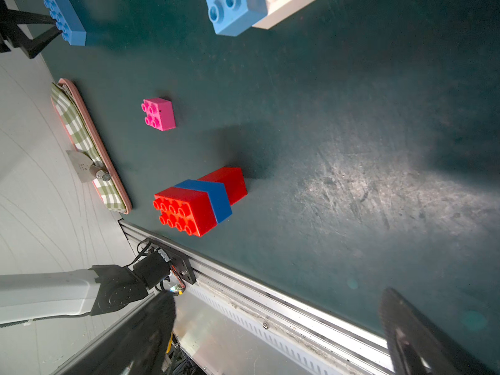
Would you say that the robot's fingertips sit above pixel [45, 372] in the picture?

Yes.

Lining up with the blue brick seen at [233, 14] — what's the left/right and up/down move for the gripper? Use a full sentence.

The end effector points straight at the blue brick seen at [233, 14] after shifting 2.4 cm left and 11.7 cm up.

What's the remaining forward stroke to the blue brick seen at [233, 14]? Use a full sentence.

The remaining forward travel before the fingers are even with the blue brick seen at [233, 14] is 9.6 cm.

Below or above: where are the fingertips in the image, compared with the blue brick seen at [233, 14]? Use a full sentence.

In the image, the fingertips are below the blue brick seen at [233, 14].

